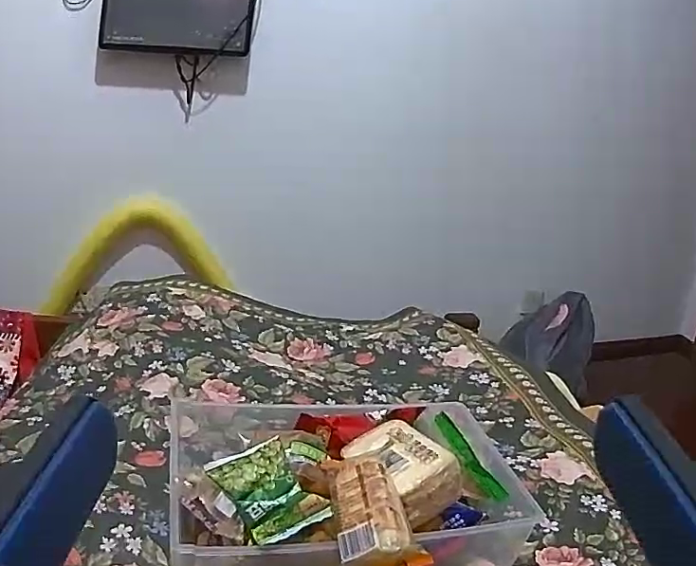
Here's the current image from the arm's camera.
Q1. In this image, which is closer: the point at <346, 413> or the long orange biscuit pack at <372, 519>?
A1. The long orange biscuit pack at <372, 519>

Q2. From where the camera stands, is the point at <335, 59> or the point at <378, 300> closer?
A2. The point at <335, 59>

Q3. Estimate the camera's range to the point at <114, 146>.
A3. 145 cm

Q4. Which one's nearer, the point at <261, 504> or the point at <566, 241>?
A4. The point at <261, 504>

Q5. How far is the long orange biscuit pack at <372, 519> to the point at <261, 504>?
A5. 7 cm

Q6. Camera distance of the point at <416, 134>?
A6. 165 cm

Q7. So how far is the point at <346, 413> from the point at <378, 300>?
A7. 134 cm

